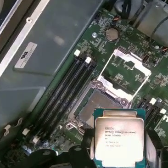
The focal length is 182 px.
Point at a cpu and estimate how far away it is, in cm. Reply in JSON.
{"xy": [119, 140], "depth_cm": 15.4}
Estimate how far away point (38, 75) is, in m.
0.24
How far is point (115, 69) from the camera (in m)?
0.29
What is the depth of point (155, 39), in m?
0.30
